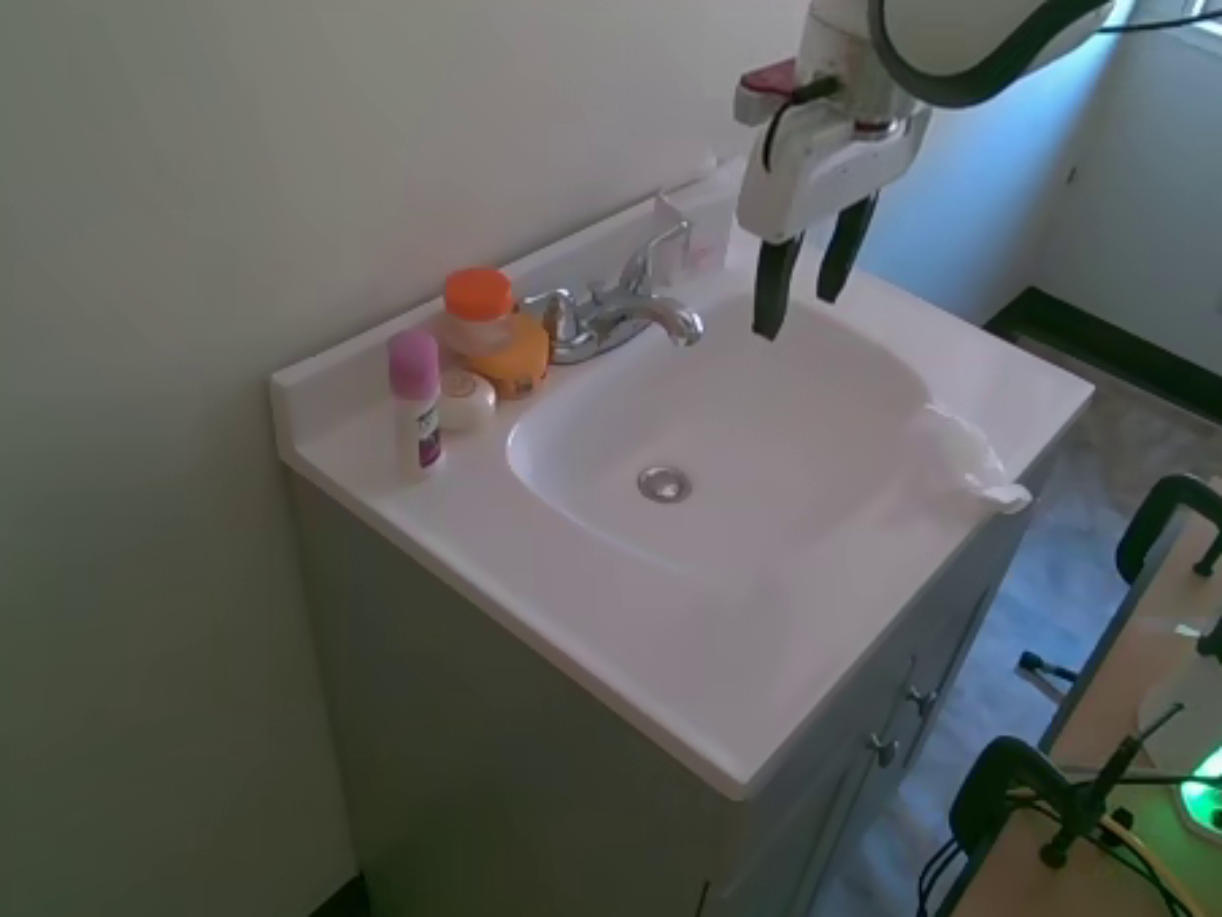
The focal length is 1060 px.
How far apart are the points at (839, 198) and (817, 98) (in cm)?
8.7
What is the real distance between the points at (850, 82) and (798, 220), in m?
0.091
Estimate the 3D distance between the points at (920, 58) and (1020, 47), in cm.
5.1
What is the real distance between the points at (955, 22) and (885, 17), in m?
0.043
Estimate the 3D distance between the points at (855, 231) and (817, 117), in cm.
15.0
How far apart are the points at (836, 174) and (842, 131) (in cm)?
3.4
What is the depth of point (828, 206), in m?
0.737
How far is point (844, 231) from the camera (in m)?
0.823
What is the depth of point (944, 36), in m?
0.547
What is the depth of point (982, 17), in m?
0.536
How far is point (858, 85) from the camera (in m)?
0.678
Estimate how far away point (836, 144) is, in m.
0.699
